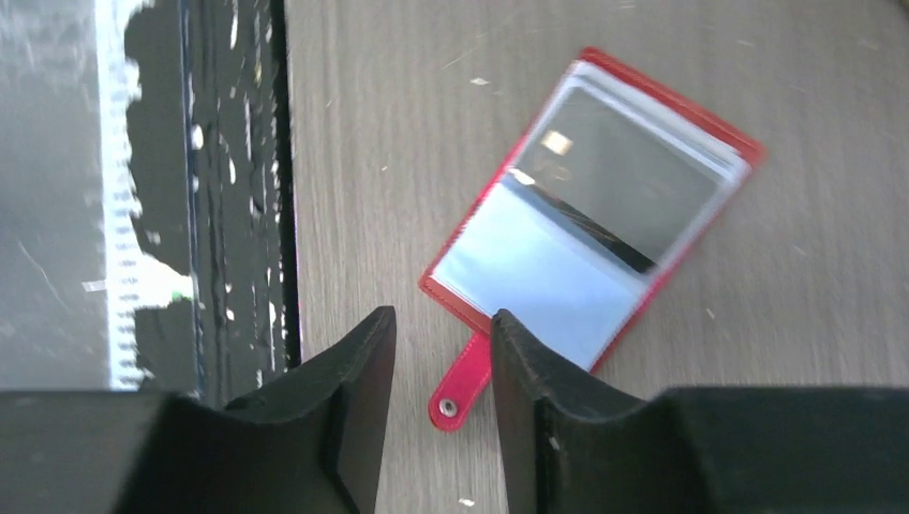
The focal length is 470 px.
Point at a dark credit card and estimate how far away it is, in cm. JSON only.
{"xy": [632, 171], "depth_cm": 22.3}
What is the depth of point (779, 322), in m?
0.227
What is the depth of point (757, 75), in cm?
23.0
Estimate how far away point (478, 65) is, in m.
0.258
